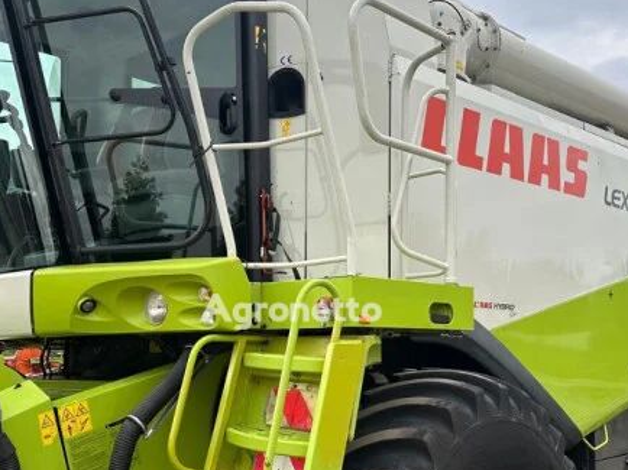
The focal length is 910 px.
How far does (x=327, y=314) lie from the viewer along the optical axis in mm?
2570

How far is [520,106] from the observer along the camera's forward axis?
4.14 m

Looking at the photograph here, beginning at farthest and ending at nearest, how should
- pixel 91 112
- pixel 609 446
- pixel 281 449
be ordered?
pixel 609 446, pixel 91 112, pixel 281 449

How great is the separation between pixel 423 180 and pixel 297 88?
59 cm

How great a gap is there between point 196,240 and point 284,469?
2.75 ft

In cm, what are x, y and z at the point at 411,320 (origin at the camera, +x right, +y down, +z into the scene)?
(30, 26, 280)

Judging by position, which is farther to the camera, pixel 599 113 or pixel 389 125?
pixel 599 113

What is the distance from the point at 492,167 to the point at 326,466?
6.09 ft

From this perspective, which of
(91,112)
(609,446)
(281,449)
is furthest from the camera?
(609,446)

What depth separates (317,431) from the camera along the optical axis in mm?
2320

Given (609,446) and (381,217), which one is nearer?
(381,217)

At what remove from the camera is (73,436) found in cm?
257

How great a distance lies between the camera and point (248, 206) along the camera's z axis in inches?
127

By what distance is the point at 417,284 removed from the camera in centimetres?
285

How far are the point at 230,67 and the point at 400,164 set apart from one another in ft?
2.29

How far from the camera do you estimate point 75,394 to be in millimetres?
2738

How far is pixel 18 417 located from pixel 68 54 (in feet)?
3.94

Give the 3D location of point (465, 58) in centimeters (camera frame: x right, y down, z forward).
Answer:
(67, -78, 413)

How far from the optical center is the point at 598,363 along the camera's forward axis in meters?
4.27

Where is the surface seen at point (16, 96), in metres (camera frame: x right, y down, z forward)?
(-0.96, -0.45, 2.96)

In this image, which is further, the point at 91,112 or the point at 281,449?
the point at 91,112

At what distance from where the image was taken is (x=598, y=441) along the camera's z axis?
4276 mm

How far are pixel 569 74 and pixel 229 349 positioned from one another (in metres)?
2.80
